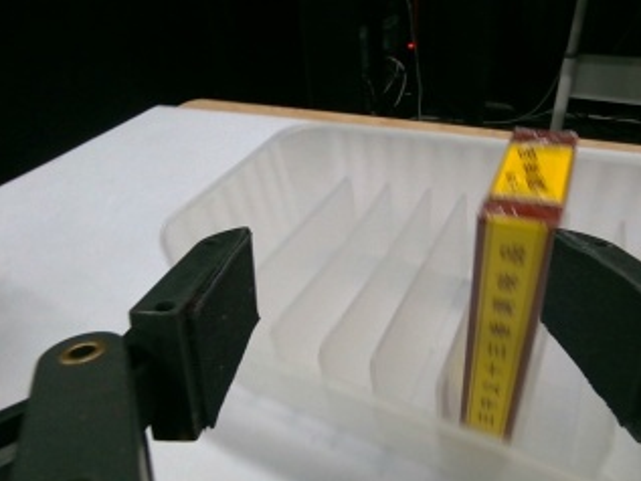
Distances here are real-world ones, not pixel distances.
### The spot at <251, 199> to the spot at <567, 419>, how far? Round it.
Best guess: 0.20m.

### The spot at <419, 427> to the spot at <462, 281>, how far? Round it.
Best guess: 0.12m.

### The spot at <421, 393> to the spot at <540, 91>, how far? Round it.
Best guess: 1.78m.

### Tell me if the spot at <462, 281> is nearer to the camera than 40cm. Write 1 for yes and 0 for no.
1

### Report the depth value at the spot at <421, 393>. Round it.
Depth: 0.22m.

